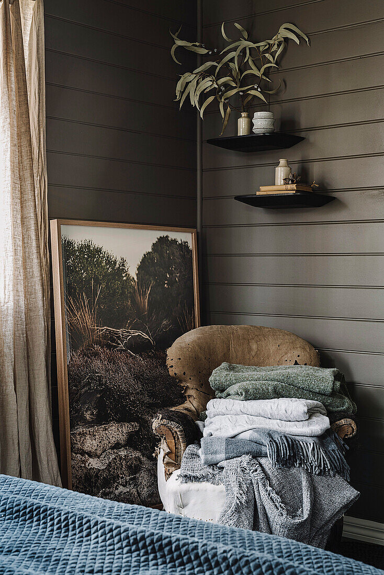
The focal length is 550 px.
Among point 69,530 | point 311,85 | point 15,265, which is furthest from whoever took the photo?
point 311,85

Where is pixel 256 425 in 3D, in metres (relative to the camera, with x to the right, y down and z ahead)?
(0.25, 0.53, 2.09)

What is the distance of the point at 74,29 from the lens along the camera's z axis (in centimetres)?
255

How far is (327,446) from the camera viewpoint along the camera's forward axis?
79.7 inches

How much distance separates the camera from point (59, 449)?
2.46 metres

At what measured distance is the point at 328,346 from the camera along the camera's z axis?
2.71 m

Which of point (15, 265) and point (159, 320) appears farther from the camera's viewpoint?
point (159, 320)

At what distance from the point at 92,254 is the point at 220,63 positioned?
120cm

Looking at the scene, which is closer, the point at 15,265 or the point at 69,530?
the point at 69,530

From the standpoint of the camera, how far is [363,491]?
103 inches

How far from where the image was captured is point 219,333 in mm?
2615

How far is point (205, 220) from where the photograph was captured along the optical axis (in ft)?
10.1

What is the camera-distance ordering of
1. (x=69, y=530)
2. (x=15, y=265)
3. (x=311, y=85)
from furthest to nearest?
(x=311, y=85) → (x=15, y=265) → (x=69, y=530)

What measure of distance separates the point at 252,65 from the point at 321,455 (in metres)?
1.93

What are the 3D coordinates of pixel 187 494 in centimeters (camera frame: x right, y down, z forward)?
(-2, 74, 195)

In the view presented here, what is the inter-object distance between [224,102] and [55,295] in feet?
4.52

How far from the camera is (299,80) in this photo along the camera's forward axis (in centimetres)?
274

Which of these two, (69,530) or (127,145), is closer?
(69,530)

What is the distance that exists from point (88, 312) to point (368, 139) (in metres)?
1.54

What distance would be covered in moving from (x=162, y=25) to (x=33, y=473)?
7.57 ft

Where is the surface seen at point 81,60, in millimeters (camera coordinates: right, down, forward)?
(-520, -1067, 2584)

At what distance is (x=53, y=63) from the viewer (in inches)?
97.7

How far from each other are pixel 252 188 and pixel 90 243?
0.93 metres
